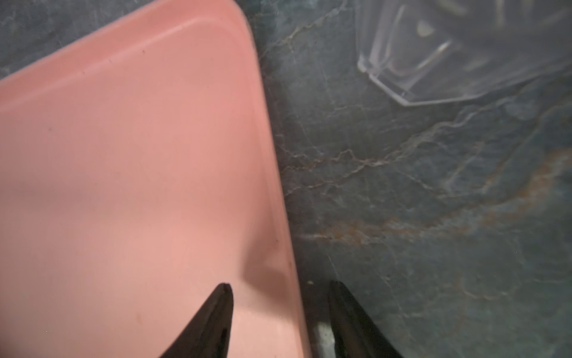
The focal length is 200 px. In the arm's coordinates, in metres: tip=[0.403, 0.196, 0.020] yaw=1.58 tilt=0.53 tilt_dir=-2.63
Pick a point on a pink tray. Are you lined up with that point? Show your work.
Pink tray: at (141, 202)
Spot straight below the gripper: (280, 284)
Error right in the image ≈ -0.084 m
Error up in the image ≈ 0.038 m
Image right, in the arm's axes = (cos(yaw), sin(yaw)) = (cos(1.58), sin(1.58)) = (-0.009, 1.000)
Image up, in the arm's axes = (-sin(yaw), cos(yaw)) = (-1.000, -0.009)
Move = error right × image right + error up × image up = -0.084 × (-0.009, 1.000) + 0.038 × (-1.000, -0.009) = (-0.037, -0.084) m
Target = tip + move = (0.403, 0.196) + (-0.037, -0.084) = (0.366, 0.112) m
Distance to move = √((-0.037)² + (-0.084)²) = 0.092 m
Lined up (within 0.02 m)? 0.092 ≥ 0.02, so no
